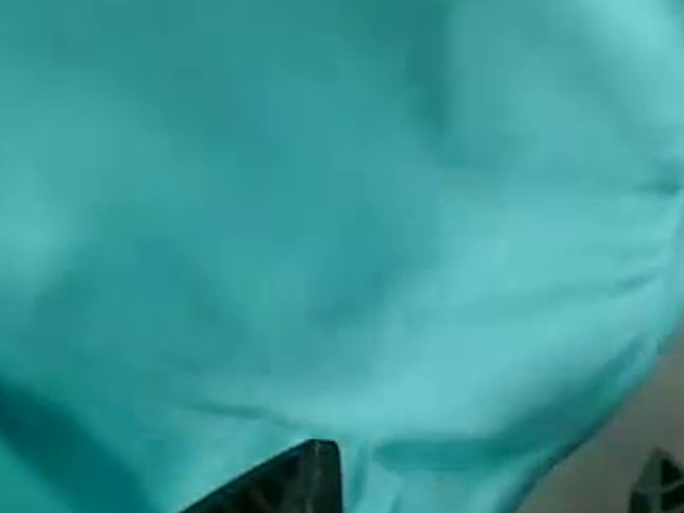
**Question:** So is the surface at (x=58, y=277) further from the camera than 0.1 m, would you say?
**Answer:** Yes.

**Question:** How far is the surface at (x=391, y=155) from where the picture was taken? Answer in meters.
**Answer:** Relative to the camera, the surface at (x=391, y=155) sits at a depth of 0.172 m.

**Question:** the depth at the surface at (x=495, y=368)? Answer in meters.
**Answer:** From the viewpoint of this photo, the surface at (x=495, y=368) is 0.177 m away.

